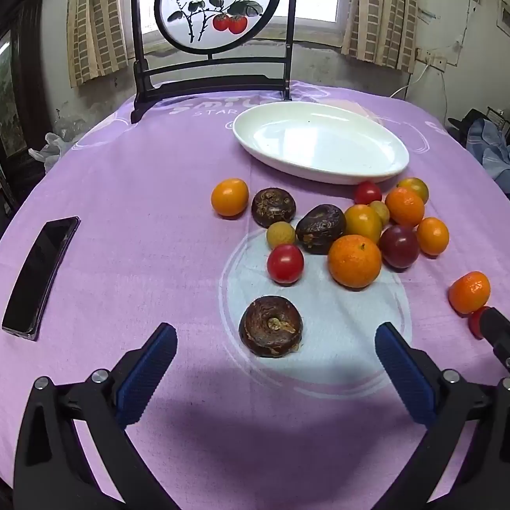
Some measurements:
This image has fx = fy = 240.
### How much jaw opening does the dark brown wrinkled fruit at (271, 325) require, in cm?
4.1 cm

